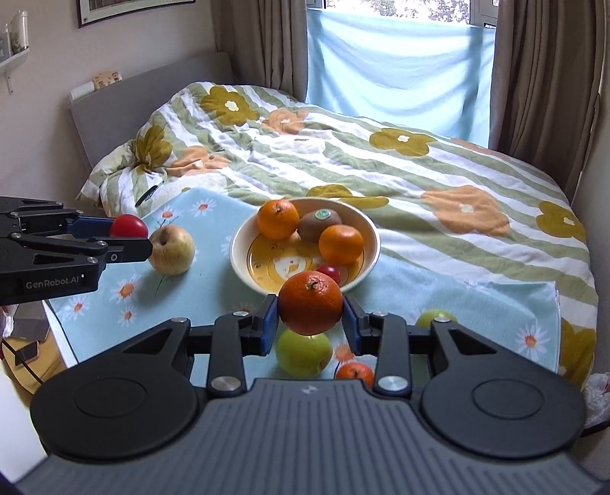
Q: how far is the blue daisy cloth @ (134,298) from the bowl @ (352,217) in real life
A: 346 mm
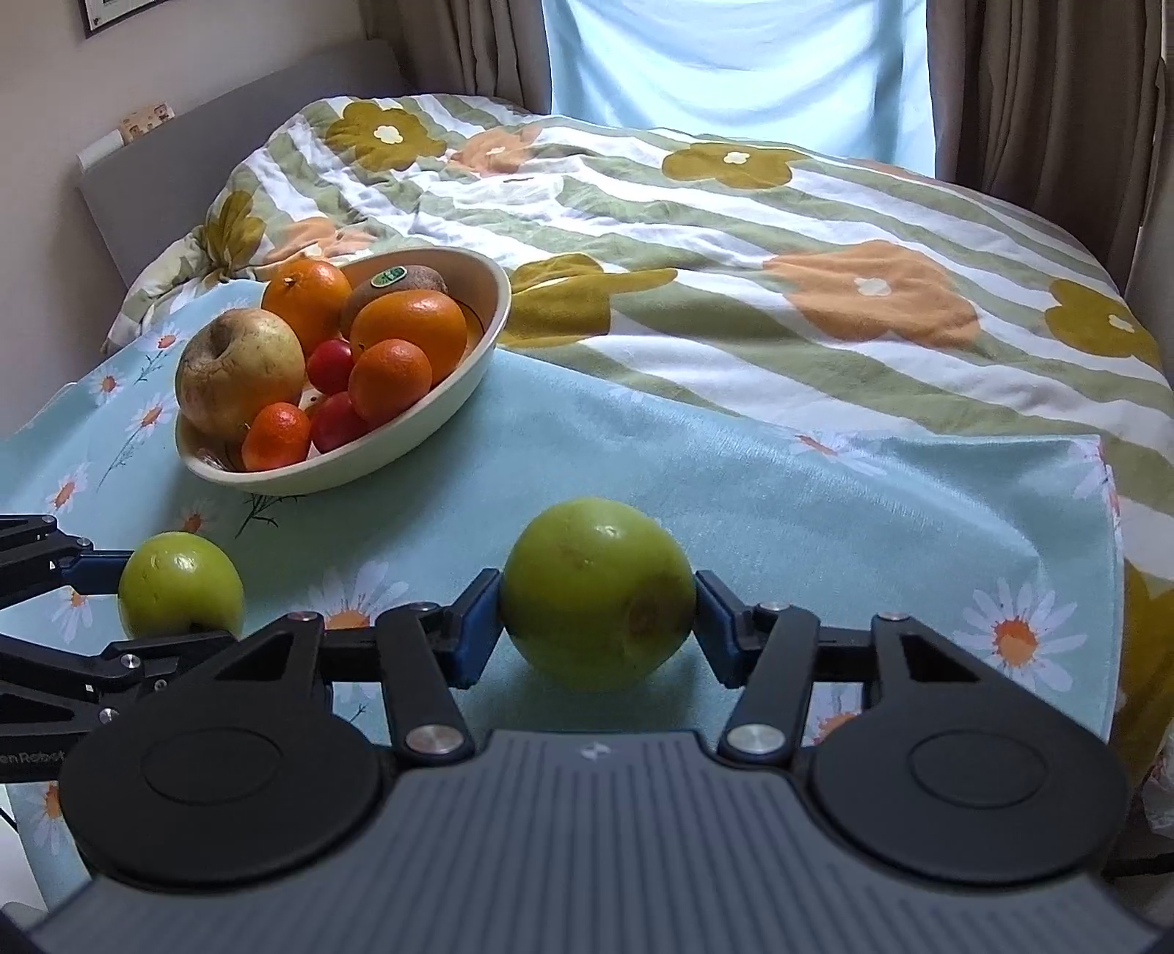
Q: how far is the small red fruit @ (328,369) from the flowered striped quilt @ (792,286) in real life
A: 538 mm
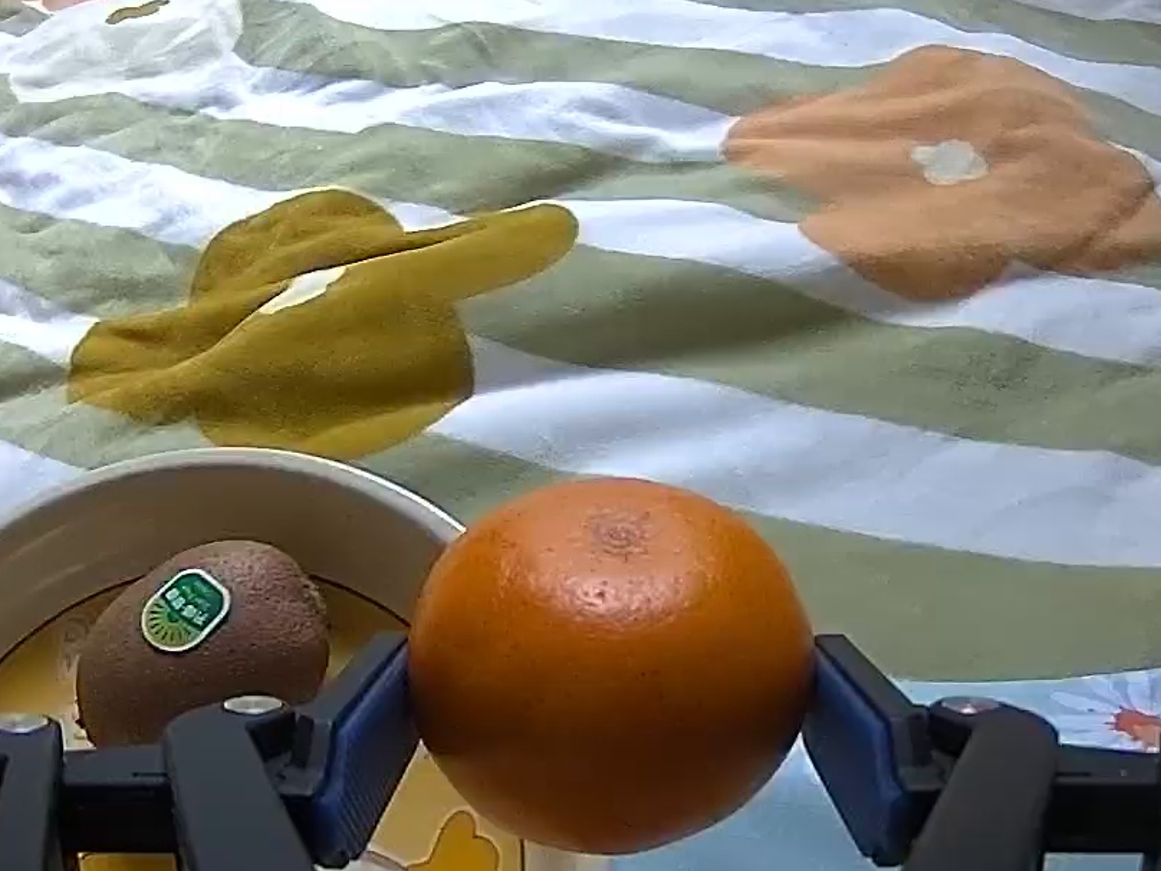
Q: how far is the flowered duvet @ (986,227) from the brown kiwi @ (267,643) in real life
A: 514 mm
